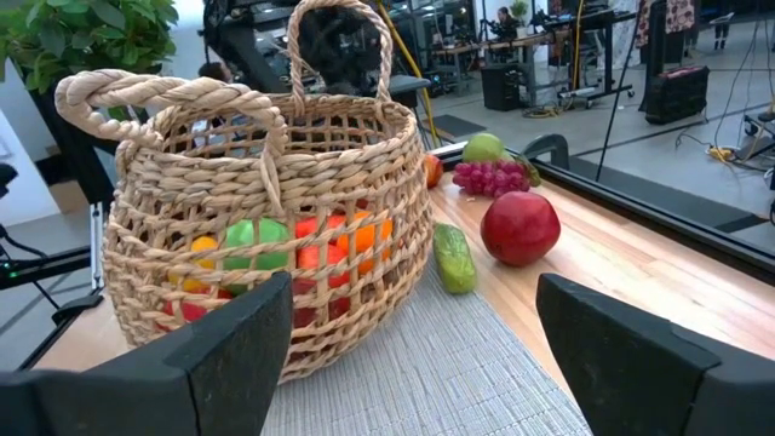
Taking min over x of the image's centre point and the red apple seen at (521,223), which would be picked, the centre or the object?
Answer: the centre
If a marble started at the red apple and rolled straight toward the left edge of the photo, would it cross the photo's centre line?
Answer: yes
